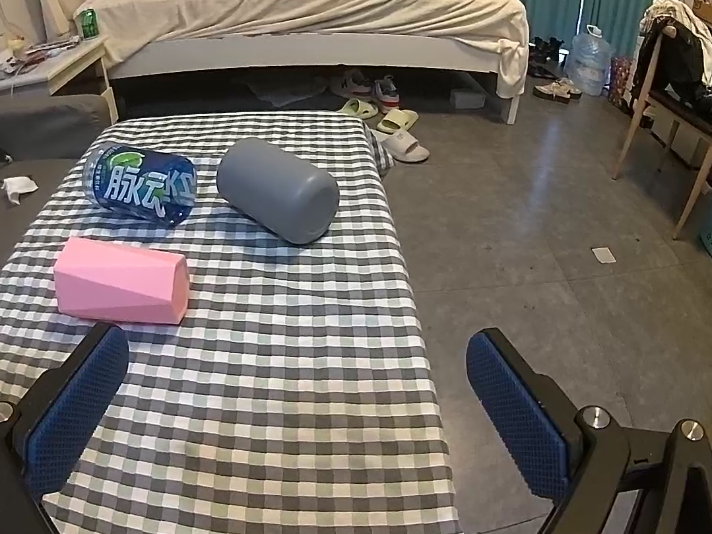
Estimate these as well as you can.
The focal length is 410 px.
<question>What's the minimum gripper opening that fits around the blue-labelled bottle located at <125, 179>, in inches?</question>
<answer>2.6 in</answer>
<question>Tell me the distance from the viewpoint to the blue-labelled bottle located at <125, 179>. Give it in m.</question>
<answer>0.366 m</answer>
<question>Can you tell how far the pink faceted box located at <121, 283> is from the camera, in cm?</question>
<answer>26.8 cm</answer>
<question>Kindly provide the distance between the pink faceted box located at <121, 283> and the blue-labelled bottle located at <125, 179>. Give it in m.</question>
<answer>0.134 m</answer>
